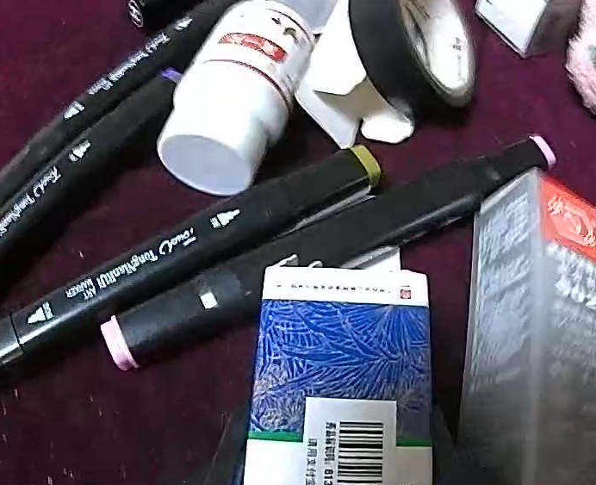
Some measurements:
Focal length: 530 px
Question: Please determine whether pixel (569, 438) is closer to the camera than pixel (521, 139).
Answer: Yes.

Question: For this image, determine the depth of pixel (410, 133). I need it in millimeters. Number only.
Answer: 181

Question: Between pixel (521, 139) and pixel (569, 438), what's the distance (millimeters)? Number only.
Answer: 123

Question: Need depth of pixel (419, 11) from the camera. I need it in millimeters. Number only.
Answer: 190

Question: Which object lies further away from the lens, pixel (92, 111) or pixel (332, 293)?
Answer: pixel (92, 111)

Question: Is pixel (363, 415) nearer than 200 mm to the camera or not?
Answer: Yes.

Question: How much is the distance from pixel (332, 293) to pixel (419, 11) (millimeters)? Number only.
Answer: 136

